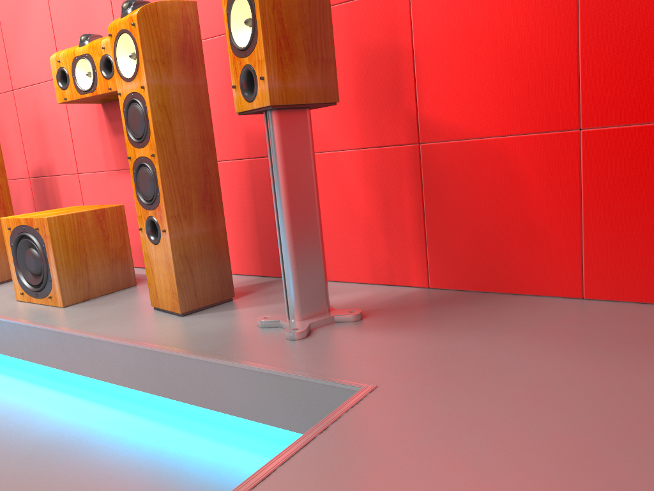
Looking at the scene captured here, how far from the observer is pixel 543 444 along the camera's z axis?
96 cm

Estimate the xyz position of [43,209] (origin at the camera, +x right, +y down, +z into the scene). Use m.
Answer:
(-1.66, -0.21, 3.30)

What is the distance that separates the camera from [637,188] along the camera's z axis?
1.56 meters

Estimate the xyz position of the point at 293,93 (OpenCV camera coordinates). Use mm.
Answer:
(-90, -407, 1521)

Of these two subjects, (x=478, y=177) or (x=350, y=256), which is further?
(x=350, y=256)

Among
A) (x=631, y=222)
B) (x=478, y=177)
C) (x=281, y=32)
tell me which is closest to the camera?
(x=281, y=32)

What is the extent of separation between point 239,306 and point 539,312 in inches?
38.9

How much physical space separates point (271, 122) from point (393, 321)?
2.21 feet

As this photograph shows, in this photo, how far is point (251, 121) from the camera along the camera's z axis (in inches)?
89.9

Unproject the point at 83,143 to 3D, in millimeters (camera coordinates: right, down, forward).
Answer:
(-1271, -531, 2955)

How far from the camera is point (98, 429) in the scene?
5.64 ft

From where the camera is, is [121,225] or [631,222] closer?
[631,222]

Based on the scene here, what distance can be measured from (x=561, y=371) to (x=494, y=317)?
40 cm

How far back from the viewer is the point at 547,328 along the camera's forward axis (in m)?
1.48

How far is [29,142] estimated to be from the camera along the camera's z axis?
3246mm

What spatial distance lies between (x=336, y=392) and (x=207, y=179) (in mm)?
991

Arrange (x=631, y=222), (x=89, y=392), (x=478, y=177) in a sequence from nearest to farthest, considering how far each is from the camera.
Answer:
(x=631, y=222)
(x=478, y=177)
(x=89, y=392)

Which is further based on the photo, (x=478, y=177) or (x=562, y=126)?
(x=478, y=177)

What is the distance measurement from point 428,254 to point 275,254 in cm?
69

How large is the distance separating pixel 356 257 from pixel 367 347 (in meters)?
0.69

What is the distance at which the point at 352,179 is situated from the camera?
207 centimetres

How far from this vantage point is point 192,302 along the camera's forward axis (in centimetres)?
196

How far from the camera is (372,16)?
1.90 metres
